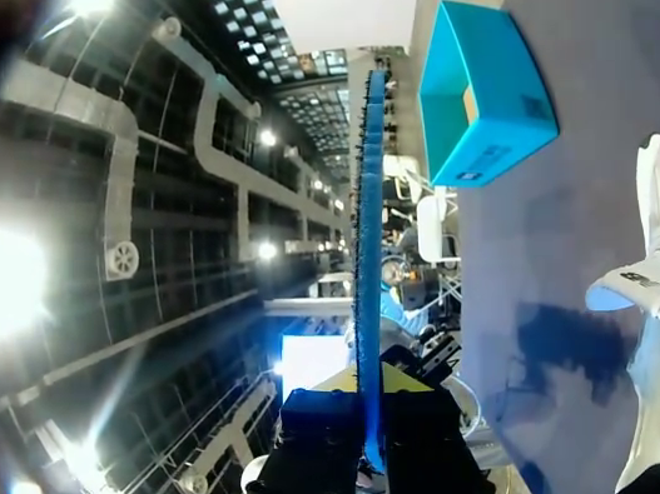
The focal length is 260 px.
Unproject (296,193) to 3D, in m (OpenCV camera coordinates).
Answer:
(-1.086, -1.689, 8.150)

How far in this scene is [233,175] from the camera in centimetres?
620.3

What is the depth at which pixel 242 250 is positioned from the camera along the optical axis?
260.86 inches

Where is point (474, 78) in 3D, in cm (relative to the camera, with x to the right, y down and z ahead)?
(18.7, -24.4, 27.2)

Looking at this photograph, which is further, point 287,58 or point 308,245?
point 308,245

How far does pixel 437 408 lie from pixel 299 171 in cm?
855.3

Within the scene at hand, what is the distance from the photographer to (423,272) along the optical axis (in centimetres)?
269.2

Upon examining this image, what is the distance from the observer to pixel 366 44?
4.44 m

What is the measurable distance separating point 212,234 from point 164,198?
1563 mm

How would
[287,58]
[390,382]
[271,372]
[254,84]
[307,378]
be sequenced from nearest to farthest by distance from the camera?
[390,382]
[307,378]
[287,58]
[254,84]
[271,372]

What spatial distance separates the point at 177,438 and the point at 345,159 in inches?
342.40

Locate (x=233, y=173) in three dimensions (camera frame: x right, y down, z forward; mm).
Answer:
(-2477, -1872, 6206)

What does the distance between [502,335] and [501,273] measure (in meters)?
0.15

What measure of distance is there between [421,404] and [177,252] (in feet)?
18.84

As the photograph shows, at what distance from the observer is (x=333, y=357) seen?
1842 mm

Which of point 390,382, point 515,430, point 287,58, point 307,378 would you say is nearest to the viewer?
point 390,382

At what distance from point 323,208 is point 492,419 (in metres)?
7.84

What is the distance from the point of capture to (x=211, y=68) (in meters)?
4.76

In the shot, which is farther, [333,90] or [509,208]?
[333,90]

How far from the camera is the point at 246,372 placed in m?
6.40

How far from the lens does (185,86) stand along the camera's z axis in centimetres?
429.9

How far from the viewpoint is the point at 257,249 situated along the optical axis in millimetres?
7227

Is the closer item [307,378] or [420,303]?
[307,378]
